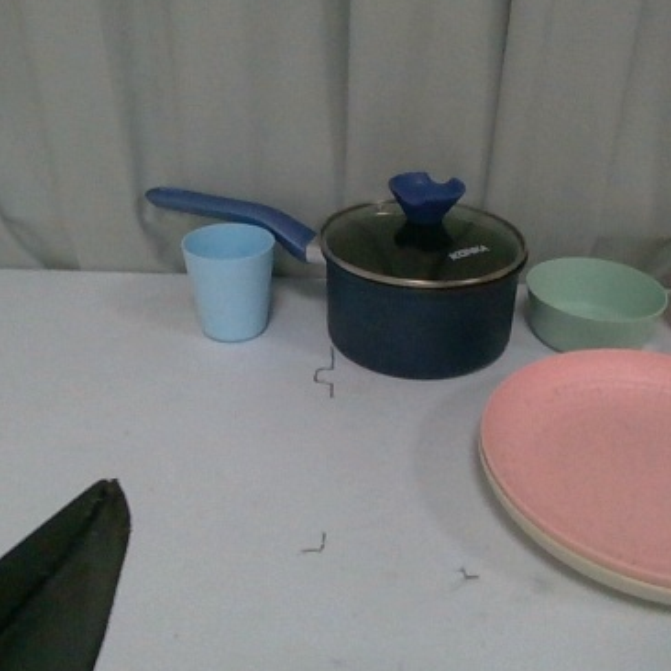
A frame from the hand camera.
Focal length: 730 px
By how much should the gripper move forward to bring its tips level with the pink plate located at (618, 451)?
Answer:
12.3 in in the pointing direction.
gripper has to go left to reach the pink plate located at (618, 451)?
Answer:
No.
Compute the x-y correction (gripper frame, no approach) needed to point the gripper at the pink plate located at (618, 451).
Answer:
Move 6.9 in to the right and 9.8 in down.
